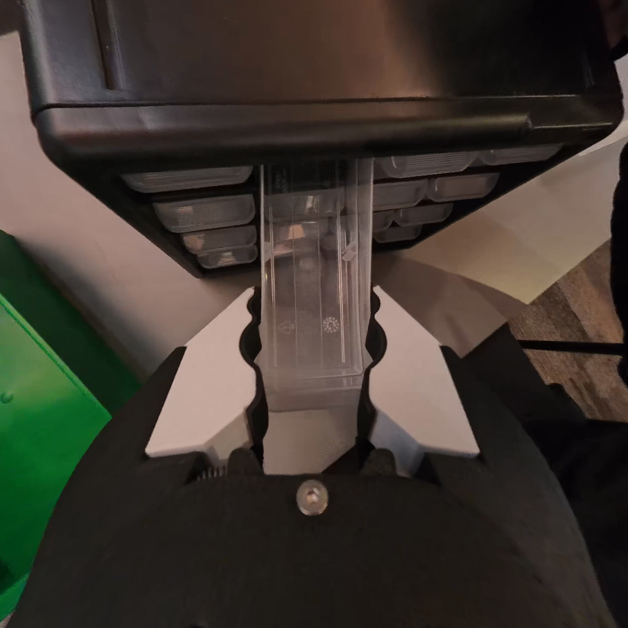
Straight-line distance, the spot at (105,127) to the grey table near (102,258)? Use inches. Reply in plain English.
Straight-line distance, the spot at (105,127) to the grey table near (102,258): 9.6 in.
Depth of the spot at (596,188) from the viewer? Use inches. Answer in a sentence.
Looking through the camera, the spot at (596,188) is about 16.4 in away.
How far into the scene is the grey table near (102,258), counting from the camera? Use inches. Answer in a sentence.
The range from the camera to the grey table near (102,258) is 10.9 in.
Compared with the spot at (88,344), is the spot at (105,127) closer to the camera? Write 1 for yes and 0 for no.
1
